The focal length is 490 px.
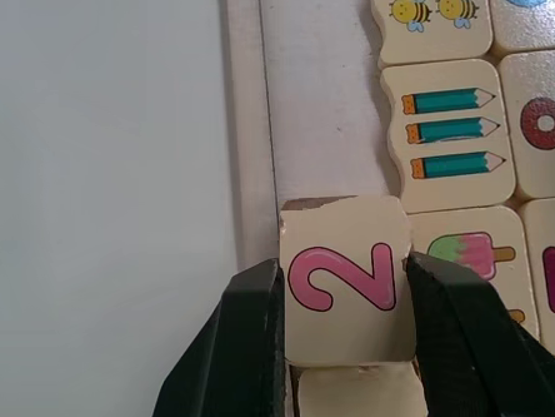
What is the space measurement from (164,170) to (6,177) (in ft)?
0.13

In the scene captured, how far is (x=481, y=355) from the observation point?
0.210 feet

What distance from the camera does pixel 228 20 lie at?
12.8cm

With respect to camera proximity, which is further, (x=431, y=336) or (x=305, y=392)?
(x=305, y=392)

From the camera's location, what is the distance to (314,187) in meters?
0.12

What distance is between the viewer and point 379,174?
0.385 feet

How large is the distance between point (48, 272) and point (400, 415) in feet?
0.29

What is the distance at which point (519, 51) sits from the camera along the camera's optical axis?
0.384ft

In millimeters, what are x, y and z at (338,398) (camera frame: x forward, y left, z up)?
(107, -13, -42)

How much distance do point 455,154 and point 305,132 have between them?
3.6cm

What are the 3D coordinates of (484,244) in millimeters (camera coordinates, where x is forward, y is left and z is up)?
(110, -47, -8)

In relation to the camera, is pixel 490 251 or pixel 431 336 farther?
pixel 490 251

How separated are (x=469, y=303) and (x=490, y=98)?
6.3 centimetres

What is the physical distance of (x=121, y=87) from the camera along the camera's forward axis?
0.13 metres

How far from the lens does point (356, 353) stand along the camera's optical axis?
0.09 meters

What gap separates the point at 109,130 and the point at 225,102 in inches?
1.18

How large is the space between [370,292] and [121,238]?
0.06 m

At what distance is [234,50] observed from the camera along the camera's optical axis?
0.13 m

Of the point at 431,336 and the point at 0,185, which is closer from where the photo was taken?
the point at 431,336

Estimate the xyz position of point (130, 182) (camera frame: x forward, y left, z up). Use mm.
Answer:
(123, 36, 6)

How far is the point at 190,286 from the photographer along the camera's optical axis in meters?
0.12
